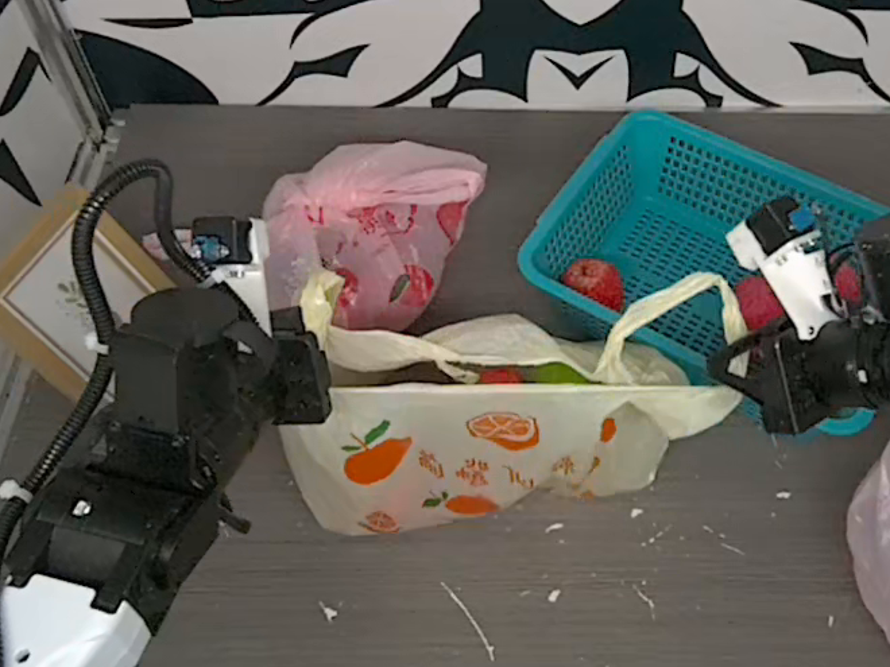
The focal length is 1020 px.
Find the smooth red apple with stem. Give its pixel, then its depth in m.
(587, 276), 1.009 m
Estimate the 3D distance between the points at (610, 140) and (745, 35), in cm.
25.1
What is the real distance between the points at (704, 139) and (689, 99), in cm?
20.6
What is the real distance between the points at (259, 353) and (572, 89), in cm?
68.0
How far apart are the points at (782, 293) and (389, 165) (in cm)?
43.8
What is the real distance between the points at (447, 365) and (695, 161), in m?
0.418
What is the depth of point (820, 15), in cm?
117.1
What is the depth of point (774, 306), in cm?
67.2
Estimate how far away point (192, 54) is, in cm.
119.9
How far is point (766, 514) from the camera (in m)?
0.918
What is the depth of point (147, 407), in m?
0.540
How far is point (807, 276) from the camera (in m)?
0.680
